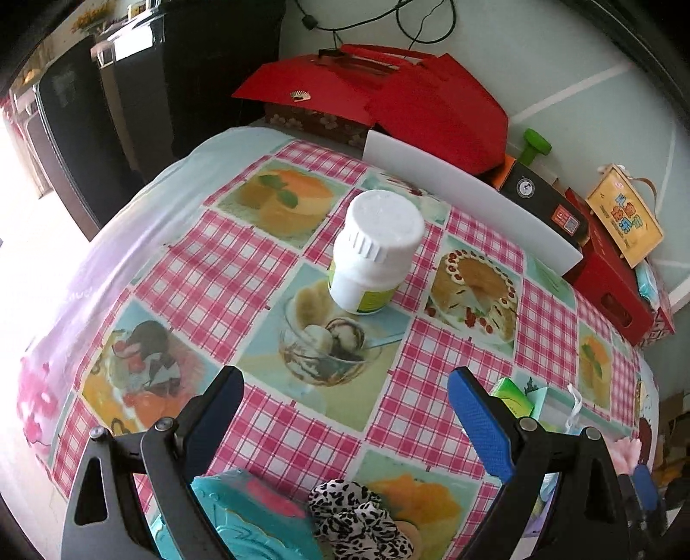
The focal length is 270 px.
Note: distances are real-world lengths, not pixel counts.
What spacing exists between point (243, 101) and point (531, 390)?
718mm

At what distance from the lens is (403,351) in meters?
0.223

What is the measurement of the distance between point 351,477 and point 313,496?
0.118 ft

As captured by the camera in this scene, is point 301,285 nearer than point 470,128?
Yes

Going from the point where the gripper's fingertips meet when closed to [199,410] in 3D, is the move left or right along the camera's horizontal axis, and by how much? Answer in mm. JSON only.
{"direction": "left", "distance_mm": 49}

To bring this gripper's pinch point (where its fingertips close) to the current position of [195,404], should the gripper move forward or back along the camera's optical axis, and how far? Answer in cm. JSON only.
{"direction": "back", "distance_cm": 5.4}

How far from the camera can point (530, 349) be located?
0.786 ft

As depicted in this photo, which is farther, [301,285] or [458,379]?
[301,285]

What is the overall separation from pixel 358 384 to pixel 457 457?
0.365 feet

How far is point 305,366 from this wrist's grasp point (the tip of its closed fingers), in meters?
0.083

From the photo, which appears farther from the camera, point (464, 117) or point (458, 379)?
point (464, 117)

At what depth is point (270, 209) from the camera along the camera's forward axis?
10.61 inches

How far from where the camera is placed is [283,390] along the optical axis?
19.2 cm

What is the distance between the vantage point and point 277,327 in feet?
0.706

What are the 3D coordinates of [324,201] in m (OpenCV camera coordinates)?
(-0.022, -0.108, 0.288)

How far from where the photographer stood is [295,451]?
0.561ft

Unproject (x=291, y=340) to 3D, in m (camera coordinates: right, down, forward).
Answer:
(-0.043, 0.036, 0.213)

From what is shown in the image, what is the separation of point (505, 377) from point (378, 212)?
0.185m

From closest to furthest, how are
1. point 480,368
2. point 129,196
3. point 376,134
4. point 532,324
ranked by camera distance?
point 480,368
point 532,324
point 376,134
point 129,196

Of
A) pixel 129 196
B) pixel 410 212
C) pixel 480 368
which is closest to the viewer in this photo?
pixel 410 212

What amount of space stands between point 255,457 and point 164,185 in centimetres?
33.0

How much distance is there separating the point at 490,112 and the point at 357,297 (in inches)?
17.91

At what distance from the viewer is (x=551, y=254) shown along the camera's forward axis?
0.328 meters

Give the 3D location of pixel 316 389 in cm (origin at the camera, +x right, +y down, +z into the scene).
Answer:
(-2.2, 7.2, 19.7)

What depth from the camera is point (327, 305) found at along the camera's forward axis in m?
0.234

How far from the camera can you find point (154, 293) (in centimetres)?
20.2

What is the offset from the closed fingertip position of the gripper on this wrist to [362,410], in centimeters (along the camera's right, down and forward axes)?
(1.5, 5.4, 6.3)
